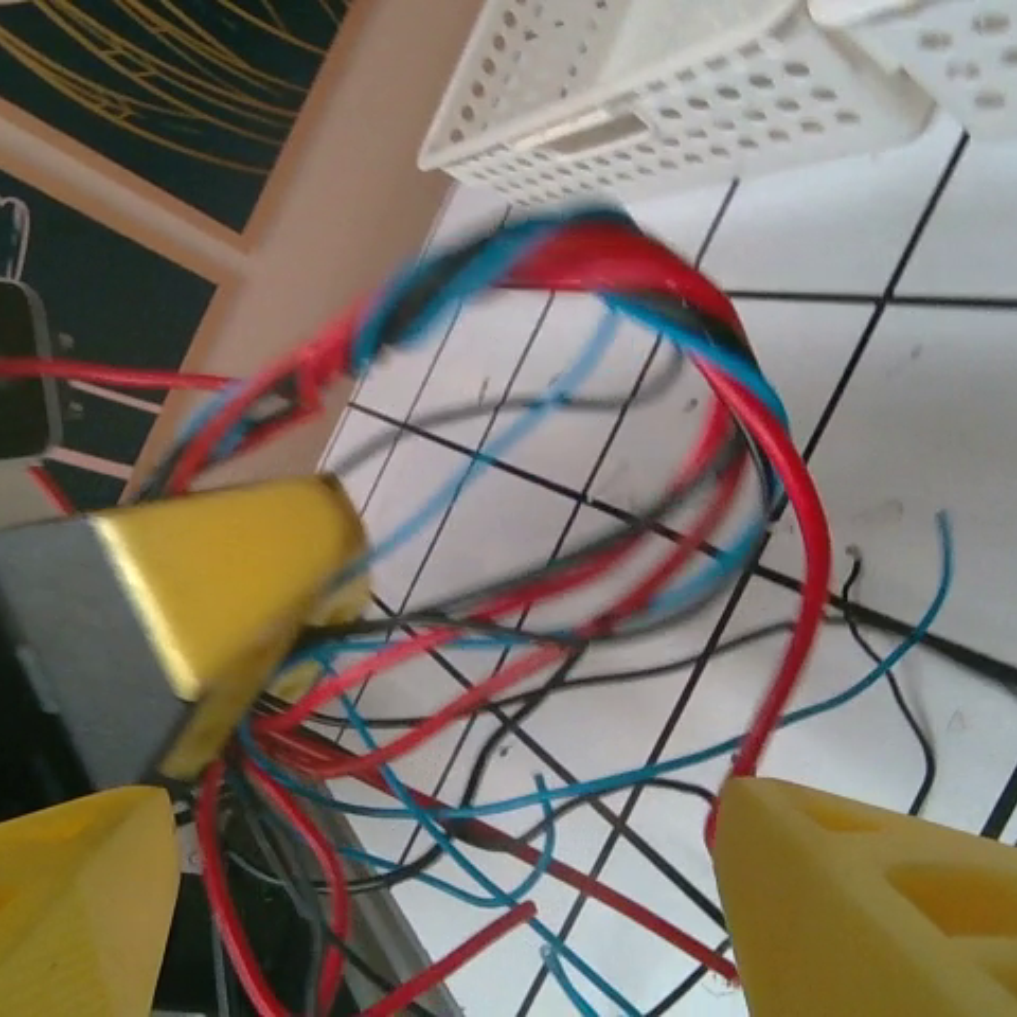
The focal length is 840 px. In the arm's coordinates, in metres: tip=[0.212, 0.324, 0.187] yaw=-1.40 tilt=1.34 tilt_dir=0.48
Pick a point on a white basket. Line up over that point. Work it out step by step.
White basket: pixel (562, 106)
Spot straight below the gripper: right of the image
Offset right in the image: about -0.009 m
Offset up in the image: about 0.319 m
Image right, in the arm's axes = (cos(yaw), sin(yaw)) = (cos(-1.40), sin(-1.40)) = (0.170, -0.985)
Image up, in the arm's axes = (-sin(yaw), cos(yaw)) = (0.985, 0.170)
Move = offset right * image right + offset up * image up = -0.009 * (0.170, -0.985) + 0.319 * (0.985, 0.170) = (0.313, 0.063) m
Goal = tip + move = (0.212, 0.324) + (0.313, 0.063) = (0.525, 0.387) m
Length of the move = sqrt(0.313^2 + 0.063^2) = 0.319 m
Lined up before moving (within 0.02 m)? 0.319 >= 0.02, so no
